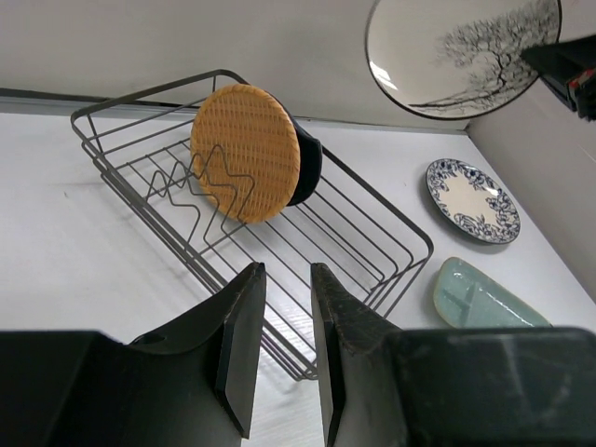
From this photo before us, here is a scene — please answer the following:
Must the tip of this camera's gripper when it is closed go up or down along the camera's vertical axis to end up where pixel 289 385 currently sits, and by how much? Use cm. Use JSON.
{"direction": "down", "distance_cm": 16.3}

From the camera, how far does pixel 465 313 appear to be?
55.4 centimetres

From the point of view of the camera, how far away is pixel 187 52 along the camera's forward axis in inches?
22.55

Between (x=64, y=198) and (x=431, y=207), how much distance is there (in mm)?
599

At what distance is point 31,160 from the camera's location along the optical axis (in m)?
0.47

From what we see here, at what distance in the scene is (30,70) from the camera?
1.705ft

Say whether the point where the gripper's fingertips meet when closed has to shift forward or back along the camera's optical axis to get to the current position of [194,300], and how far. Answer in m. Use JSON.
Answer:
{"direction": "forward", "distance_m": 0.287}

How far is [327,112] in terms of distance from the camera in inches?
30.26

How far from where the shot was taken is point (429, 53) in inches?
17.46

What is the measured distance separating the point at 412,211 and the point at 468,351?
0.66 meters

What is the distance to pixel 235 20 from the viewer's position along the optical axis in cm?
55.7

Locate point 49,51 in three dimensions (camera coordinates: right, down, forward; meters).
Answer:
(-0.353, -0.250, 0.508)

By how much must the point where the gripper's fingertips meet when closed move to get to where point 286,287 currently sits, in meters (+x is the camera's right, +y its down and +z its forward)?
(-0.013, 0.061, 0.336)

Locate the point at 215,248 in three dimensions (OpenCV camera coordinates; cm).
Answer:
(-11.3, 2.6, 48.4)

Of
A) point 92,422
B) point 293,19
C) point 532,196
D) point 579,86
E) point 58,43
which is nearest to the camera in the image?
point 92,422

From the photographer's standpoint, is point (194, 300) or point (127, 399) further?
point (194, 300)

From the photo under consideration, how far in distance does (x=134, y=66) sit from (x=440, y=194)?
1.940ft

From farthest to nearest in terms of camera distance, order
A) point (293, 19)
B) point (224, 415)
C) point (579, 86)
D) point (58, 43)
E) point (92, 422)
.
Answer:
point (293, 19), point (58, 43), point (579, 86), point (224, 415), point (92, 422)

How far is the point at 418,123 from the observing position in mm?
888

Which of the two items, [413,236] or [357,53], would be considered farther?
[357,53]

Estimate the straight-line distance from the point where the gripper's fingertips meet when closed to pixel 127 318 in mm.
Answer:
322

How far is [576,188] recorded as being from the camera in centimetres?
75.1

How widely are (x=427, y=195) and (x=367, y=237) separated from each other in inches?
8.19

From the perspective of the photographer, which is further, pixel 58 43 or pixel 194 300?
pixel 58 43

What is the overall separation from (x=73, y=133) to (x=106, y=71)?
11.4cm

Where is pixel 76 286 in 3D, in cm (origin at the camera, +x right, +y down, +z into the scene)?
(-24.9, 6.4, 40.1)

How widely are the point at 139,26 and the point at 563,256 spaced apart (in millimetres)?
903
